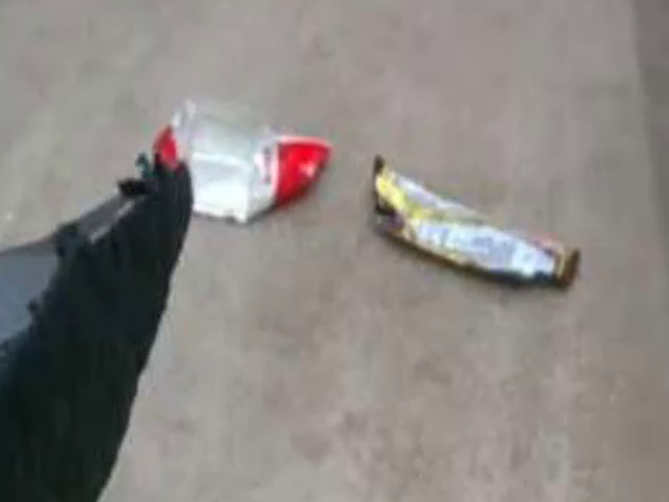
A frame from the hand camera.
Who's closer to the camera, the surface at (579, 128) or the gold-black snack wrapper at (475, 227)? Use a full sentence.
When the surface at (579, 128) and the gold-black snack wrapper at (475, 227) are compared by distance to the camera, the closer is the gold-black snack wrapper at (475, 227).
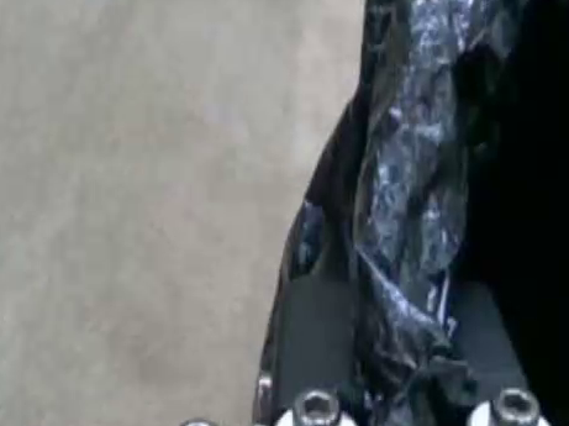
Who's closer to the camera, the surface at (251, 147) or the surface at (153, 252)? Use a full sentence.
When the surface at (251, 147) and the surface at (153, 252) are compared by distance to the camera, the closer is the surface at (153, 252).
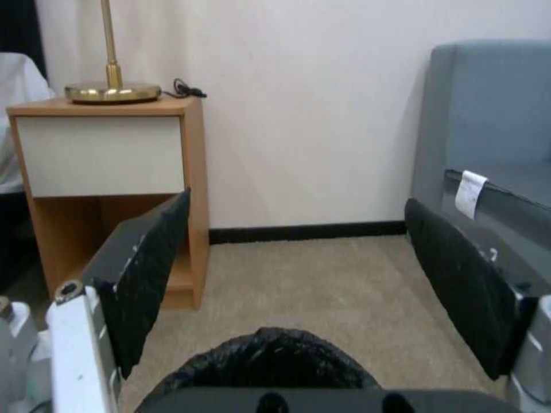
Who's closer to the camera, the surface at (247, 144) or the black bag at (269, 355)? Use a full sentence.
When the surface at (247, 144) and the black bag at (269, 355) are compared by distance to the camera, the closer is the black bag at (269, 355).
